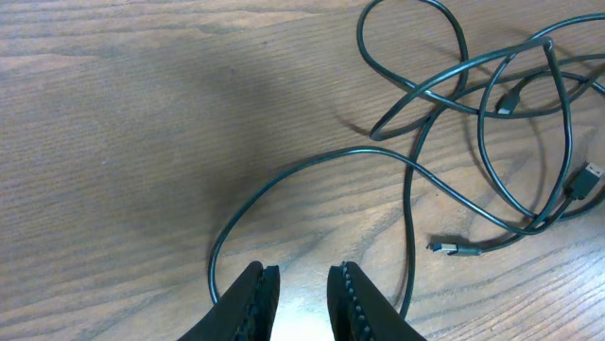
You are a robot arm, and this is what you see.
<question>what's the side-to-side gap from the fingers to the small plug near <587, 178>
(Unit: cm) Answer in JSON. Positive means right.</question>
<answer>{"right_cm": 24.4}</answer>
<question>how far ahead of the gripper tips is the small plug near <587, 178> along its axis
(Unit: cm) Answer in JSON.</question>
<answer>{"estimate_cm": 16.2}</answer>
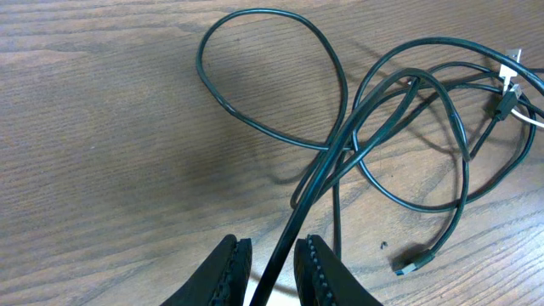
<question>what's the side-to-side gap from the fingers to the small plug near <423, 257>
(Unit: cm) Answer in JSON. Count right as positive.</question>
<answer>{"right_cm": 12.4}</answer>
<question>how far ahead of the gripper tips is the small plug near <423, 257> along its axis
(Unit: cm) Answer in JSON.</question>
<answer>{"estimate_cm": 9.4}</answer>
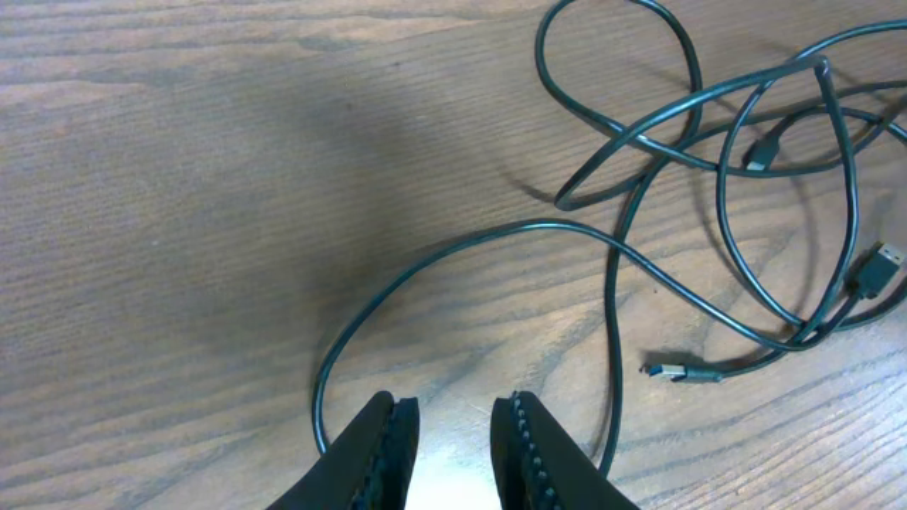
<question>what's the side-to-side gap from the fingers to the small plug near <883, 261>
(Unit: cm) Answer in JSON. Count right as positive.</question>
<answer>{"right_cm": 24.6}</answer>
<question>how far ahead of the gripper tips is the small plug near <883, 261> along its axis
(Unit: cm) Answer in JSON.</question>
<answer>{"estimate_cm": 16.4}</answer>
